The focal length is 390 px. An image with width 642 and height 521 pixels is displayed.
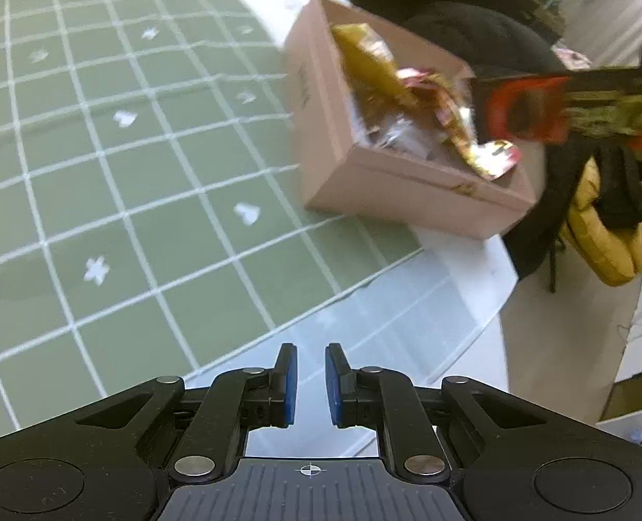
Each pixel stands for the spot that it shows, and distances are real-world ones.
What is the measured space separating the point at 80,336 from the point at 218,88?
0.210 meters

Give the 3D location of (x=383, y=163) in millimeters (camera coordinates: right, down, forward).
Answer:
(39, -60, 235)

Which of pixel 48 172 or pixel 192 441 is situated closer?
pixel 192 441

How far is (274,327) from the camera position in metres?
0.218

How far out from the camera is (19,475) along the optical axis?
45 mm

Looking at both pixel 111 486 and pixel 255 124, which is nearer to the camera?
pixel 111 486

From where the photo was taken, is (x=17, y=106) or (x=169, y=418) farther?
(x=17, y=106)

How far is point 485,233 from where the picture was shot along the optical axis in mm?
342

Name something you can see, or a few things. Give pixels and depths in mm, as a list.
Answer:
- pink cardboard box (362,174): 242 mm

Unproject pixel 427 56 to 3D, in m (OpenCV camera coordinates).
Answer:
(0.116, -0.220, 0.368)

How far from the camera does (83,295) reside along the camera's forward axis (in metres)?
0.174

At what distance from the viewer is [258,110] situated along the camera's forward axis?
0.286 m

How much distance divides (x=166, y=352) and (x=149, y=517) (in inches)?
5.86

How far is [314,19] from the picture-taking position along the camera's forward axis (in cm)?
28.3

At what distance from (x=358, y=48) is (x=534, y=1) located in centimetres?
179.4

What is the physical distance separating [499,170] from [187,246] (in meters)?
0.262

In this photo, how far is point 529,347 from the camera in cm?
157.8

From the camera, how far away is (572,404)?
1590 mm
